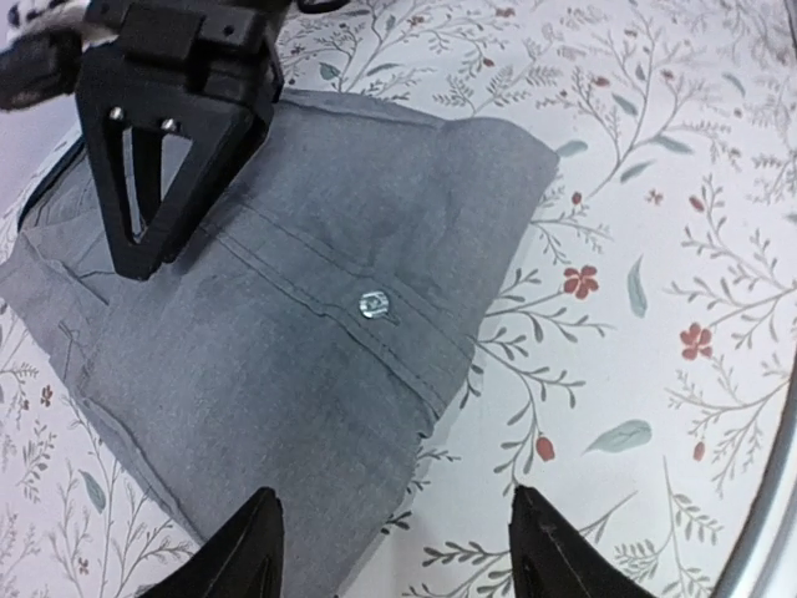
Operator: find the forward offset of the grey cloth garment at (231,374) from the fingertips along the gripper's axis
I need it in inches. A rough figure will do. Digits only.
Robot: 3
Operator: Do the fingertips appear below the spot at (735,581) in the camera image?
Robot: no
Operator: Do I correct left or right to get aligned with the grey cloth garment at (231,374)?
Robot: left
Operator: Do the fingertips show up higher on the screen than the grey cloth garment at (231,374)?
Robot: no
